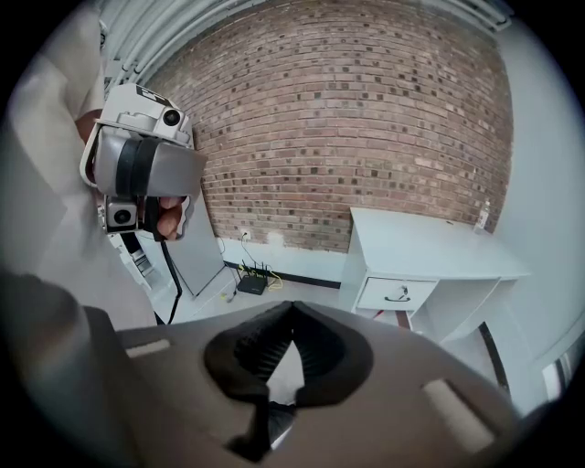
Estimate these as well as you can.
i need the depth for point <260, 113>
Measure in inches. 30.9 inches
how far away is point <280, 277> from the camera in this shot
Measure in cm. 139.5 centimetres
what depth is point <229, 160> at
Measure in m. 1.007 metres
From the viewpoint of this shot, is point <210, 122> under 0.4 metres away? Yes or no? no
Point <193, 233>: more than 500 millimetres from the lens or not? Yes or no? yes
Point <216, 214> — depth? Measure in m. 1.314 metres
